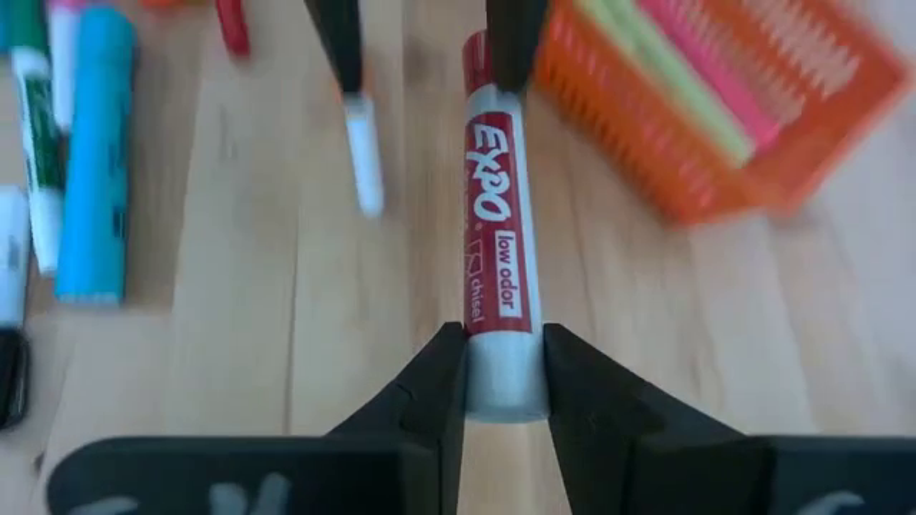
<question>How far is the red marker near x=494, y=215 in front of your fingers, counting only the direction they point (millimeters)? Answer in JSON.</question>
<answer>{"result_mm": 10}</answer>
